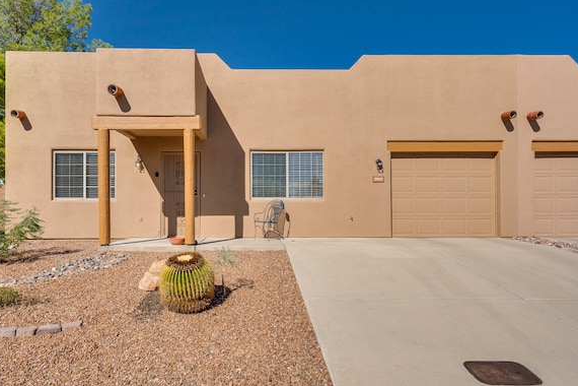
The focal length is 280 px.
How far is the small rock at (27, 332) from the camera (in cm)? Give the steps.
Edges: (15, 332), (36, 331)
Real size ≈ 20.6 cm
Size in pixels = √((36 - 15)² + (332 - 331)²) = 21 px
Depth = focal length × real size / size in pixels = 280 × 20.6 / 21 = 274.7 cm
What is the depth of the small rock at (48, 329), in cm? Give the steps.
Edges: (36, 331), (61, 327)
Real size ≈ 26.2 cm
Size in pixels = √((61 - 36)² + (331 - 327)²) = 25 px
Depth = focal length × real size / size in pixels = 280 × 26.2 / 25 = 293.4 cm
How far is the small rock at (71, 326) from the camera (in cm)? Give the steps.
Edges: (61, 327), (82, 323)
Real size ≈ 22.7 cm
Size in pixels = √((82 - 61)² + (327 - 323)²) = 21 px
Depth = focal length × real size / size in pixels = 280 × 22.7 / 21 = 302.7 cm
